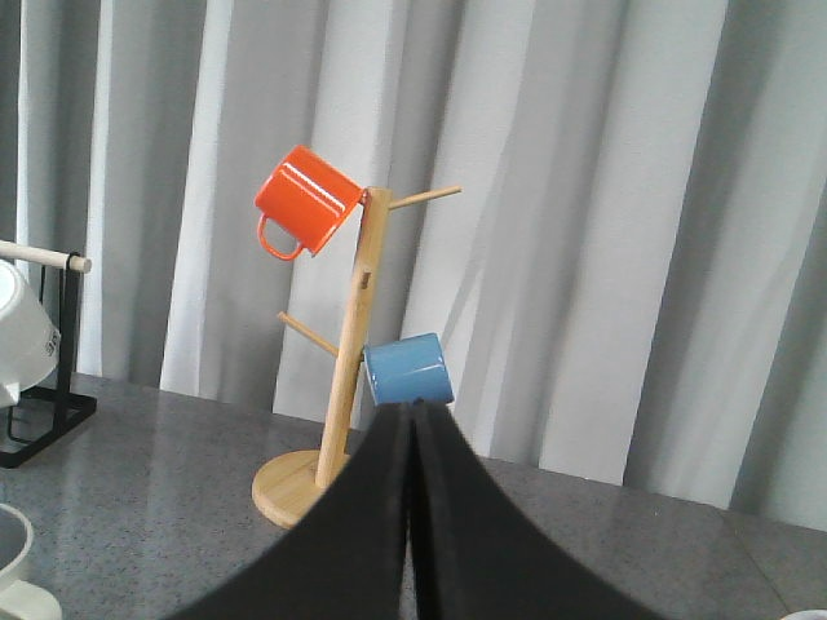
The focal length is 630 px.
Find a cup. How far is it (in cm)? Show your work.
Position in the image: (305, 196)
Edge pixels: (265, 183), (333, 233)
Size in pixels = sqrt((333 - 265)^2 + (233 - 183)^2) = 84 px
Real size: about 6.7 cm
Distance = focal length * real size / size in pixels = 630 * 6.7 / 84 = 50.2 cm
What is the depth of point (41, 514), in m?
0.502
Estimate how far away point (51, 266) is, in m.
0.607
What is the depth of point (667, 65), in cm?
61.9
